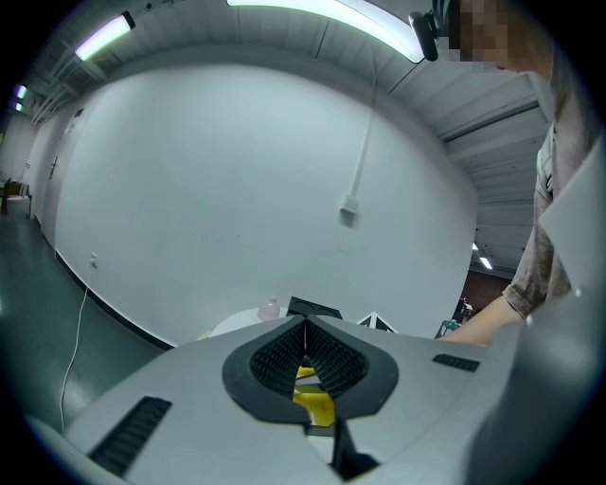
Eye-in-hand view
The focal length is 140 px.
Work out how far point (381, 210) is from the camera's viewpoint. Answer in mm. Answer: Roughly 850 mm.
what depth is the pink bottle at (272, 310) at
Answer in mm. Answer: Roughly 457 mm.
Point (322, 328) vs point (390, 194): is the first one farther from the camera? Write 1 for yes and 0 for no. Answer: 0
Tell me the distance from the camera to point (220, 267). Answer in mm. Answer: Roughly 693 mm.
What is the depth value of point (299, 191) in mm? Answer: Roughly 743 mm.
